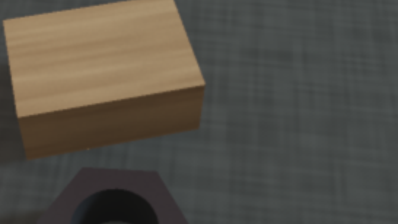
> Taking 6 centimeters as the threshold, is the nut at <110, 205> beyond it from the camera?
yes
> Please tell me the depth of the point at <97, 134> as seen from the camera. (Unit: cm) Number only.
14.7
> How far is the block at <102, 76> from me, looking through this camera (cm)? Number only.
14.3
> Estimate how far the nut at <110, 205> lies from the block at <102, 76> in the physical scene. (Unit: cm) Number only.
2.8
